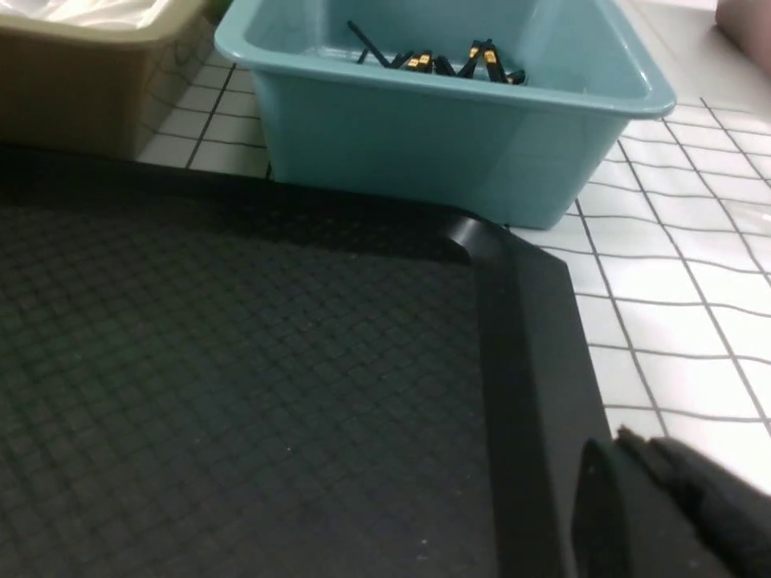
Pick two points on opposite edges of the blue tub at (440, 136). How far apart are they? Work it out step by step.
Real size: about 20.4 cm
Opposite edges: (260, 114), (666, 114)
Size in pixels = 666 - 260 = 406 px
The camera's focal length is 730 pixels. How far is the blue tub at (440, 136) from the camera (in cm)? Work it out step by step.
Distance = focal length * real size / size in pixels = 730 * 20.4 / 406 = 36.7 cm
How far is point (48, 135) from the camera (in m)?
0.408
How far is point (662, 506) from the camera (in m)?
0.091
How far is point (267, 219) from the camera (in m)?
0.402
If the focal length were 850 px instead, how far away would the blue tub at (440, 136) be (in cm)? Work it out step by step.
Distance = focal length * real size / size in pixels = 850 * 20.4 / 406 = 42.7 cm
